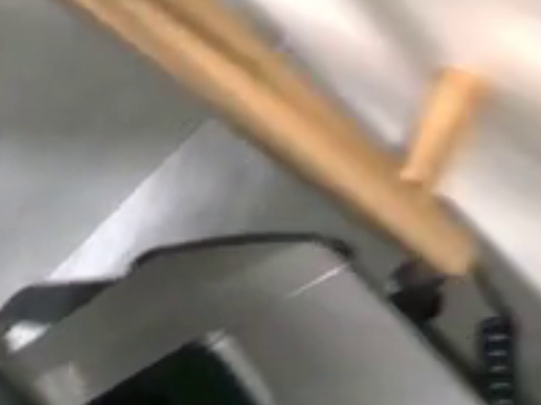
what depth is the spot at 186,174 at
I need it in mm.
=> 1012mm
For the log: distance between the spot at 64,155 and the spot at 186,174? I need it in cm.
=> 14cm
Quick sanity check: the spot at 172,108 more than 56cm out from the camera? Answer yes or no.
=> yes
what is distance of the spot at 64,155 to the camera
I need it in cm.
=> 94cm
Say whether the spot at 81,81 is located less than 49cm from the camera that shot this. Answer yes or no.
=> no
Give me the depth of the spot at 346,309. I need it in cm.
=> 59cm
